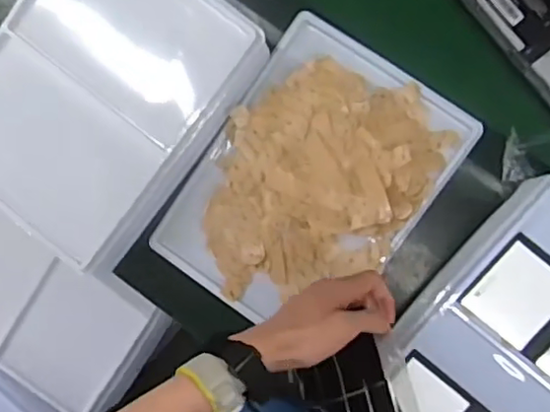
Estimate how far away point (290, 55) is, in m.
0.688
